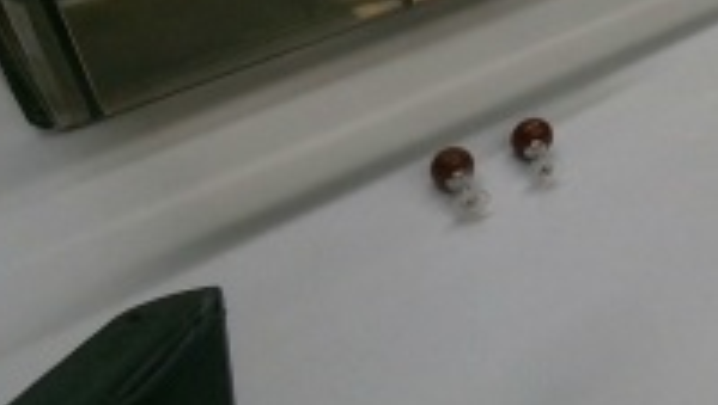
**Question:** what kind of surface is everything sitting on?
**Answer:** it's a plain white surface with a raised fold or ridge running across it.

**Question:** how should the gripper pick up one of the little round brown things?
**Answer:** gently, with a light pinch

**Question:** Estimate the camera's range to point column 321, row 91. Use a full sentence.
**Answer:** From the viewpoint of this photo, point column 321, row 91 is 229 mm away.

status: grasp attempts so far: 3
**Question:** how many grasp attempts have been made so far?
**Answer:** 3 attempts

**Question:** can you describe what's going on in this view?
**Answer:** two small shiny reddish-brown balls with clear pieces attached, maybe stud earrings, sit on a white surface. part of a dark-framed glassy object shows at the top left, and a dark angular shape, probably a gripper finger, pokes in at the bottom left. the picture is a bit blurry and dim.

